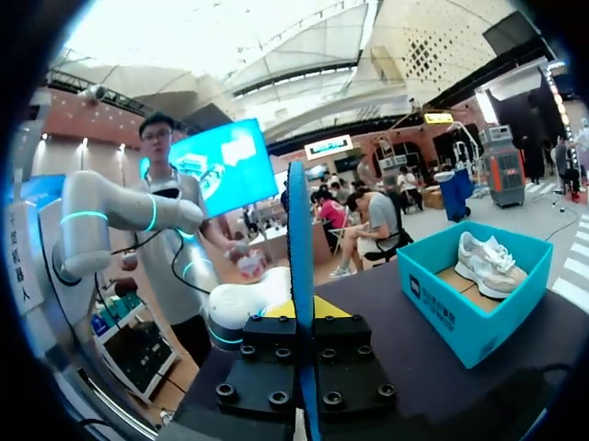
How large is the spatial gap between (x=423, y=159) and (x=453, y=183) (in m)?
3.919

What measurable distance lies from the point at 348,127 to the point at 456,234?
6.878 metres

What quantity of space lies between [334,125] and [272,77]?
115.25 inches

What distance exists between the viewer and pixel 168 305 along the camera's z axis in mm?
602

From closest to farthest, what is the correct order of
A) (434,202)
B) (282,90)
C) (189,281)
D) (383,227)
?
(189,281)
(383,227)
(434,202)
(282,90)

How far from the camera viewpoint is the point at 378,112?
5675 mm

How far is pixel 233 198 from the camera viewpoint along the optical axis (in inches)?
51.14

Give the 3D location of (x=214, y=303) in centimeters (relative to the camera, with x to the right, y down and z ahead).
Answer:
(-17.9, 15.1, 32.4)

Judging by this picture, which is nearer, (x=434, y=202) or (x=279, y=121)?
(x=434, y=202)

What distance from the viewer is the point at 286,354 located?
0.215 ft

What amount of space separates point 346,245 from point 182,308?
1717mm

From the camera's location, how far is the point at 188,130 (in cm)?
438.3

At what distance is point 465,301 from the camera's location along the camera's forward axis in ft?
0.694

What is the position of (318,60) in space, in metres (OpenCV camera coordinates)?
(0.317, -4.596, 3.899)

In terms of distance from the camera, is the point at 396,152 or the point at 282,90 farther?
the point at 396,152

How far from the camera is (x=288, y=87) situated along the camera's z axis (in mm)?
4660

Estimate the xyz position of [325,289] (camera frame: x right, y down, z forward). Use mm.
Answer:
(70, 249, 725)

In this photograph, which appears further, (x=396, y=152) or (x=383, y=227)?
(x=396, y=152)

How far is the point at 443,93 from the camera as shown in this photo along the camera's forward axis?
3.886 m

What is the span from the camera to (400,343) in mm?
339

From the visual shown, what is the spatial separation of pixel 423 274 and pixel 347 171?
6.690m

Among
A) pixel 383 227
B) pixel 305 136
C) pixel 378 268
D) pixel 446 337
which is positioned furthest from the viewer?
pixel 305 136

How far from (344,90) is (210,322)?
6671 mm
